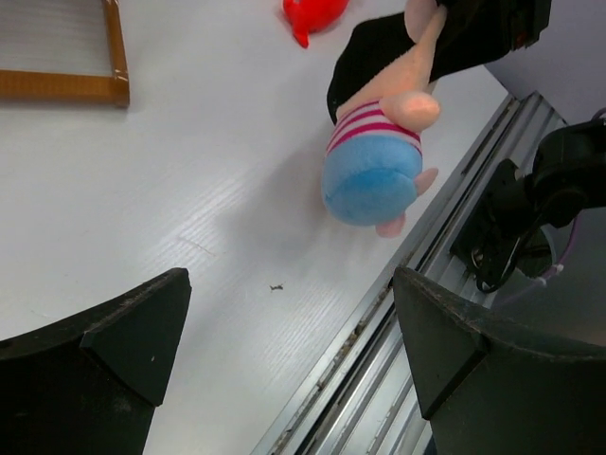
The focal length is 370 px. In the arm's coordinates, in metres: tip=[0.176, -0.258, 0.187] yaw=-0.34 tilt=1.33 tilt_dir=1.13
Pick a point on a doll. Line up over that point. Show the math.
Doll: at (373, 174)
Going straight down, the gripper lands at: (216, 336)
Offset right in the image ≈ 0.072 m
Offset up in the image ≈ 0.089 m
Image right, in the arm's axes = (cos(yaw), sin(yaw)) = (cos(-0.34), sin(-0.34)) = (0.943, -0.333)
Image up, in the arm's axes = (-sin(yaw), cos(yaw)) = (0.333, 0.943)
Move = offset right × image right + offset up × image up = 0.072 × (0.943, -0.333) + 0.089 × (0.333, 0.943) = (0.098, 0.060) m
Target = tip + move = (0.176, -0.258) + (0.098, 0.060) = (0.274, -0.198) m
Distance to move = √(0.098² + 0.060²) = 0.115 m
Lined up before the move (within 0.02 m)? 0.115 ≥ 0.02, so no
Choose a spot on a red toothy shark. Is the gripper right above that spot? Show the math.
Red toothy shark: at (310, 16)
Going straight down, the gripper lands at: (216, 336)
Offset right in the image ≈ 0.068 m
Offset up in the image ≈ 0.371 m
Image right, in the arm's axes = (cos(yaw), sin(yaw)) = (cos(-0.34), sin(-0.34)) = (0.943, -0.333)
Image up, in the arm's axes = (-sin(yaw), cos(yaw)) = (0.333, 0.943)
Move = offset right × image right + offset up × image up = 0.068 × (0.943, -0.333) + 0.371 × (0.333, 0.943) = (0.188, 0.327) m
Target = tip + move = (0.176, -0.258) + (0.188, 0.327) = (0.364, 0.069) m
Distance to move = √(0.188² + 0.327²) = 0.377 m
Lined up (within 0.02 m)? 0.377 ≥ 0.02, so no
